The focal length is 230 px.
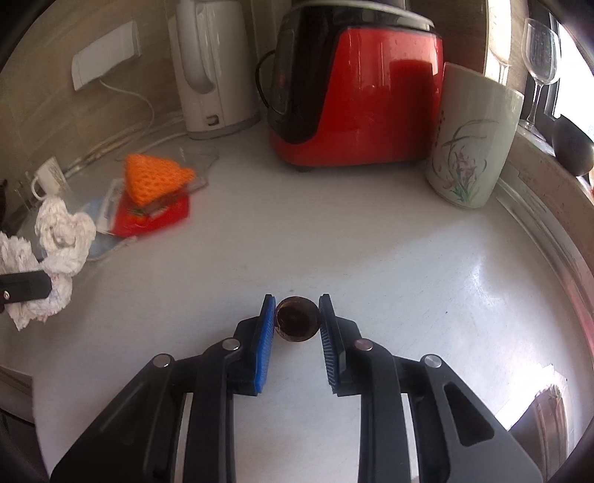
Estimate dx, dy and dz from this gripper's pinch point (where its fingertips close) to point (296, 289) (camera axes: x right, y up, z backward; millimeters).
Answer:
(-1, 6, -23)

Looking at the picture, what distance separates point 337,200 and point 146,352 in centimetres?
20.5

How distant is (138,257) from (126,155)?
0.369 metres

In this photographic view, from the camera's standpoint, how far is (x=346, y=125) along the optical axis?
19.2cm

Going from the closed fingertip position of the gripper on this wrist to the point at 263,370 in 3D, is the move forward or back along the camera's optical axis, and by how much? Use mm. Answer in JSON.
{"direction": "back", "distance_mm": 51}

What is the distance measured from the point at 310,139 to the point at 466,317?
7.98 inches

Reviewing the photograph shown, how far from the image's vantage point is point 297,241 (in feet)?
0.590

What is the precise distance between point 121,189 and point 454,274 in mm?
370

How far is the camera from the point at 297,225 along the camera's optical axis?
0.626 ft

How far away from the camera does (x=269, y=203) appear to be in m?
0.212

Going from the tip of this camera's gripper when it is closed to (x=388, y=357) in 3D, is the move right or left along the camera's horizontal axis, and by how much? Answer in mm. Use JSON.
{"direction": "right", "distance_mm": 33}

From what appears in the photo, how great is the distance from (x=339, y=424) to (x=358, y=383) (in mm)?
55

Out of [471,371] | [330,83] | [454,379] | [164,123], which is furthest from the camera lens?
[164,123]

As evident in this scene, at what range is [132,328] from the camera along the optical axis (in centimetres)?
13.5

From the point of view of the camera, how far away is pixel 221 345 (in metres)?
0.079

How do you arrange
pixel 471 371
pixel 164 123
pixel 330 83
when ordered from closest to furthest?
pixel 471 371
pixel 330 83
pixel 164 123

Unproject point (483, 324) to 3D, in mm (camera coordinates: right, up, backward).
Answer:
(136, -58, -116)

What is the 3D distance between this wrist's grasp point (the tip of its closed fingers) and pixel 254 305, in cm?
3.4

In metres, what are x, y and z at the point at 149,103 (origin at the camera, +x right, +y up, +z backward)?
(-0.370, 0.355, -0.405)

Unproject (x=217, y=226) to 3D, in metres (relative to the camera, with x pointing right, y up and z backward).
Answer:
(-0.071, 0.016, -0.198)

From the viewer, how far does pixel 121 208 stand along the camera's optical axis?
20.6cm

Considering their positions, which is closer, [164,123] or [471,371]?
[471,371]

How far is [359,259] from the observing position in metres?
0.164

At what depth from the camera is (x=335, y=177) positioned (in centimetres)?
23.4

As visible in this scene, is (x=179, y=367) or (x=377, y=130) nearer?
(x=179, y=367)

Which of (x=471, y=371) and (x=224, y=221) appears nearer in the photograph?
(x=471, y=371)

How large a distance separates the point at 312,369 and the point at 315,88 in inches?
8.52
